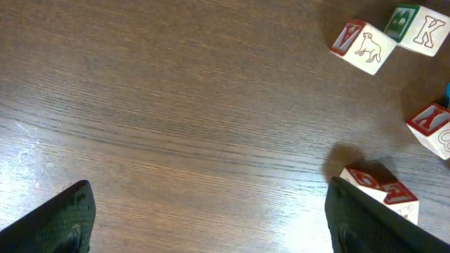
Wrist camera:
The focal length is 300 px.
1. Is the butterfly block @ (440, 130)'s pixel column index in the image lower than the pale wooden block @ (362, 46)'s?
no
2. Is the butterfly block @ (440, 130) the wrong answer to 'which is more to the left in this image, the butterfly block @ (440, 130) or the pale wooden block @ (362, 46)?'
yes
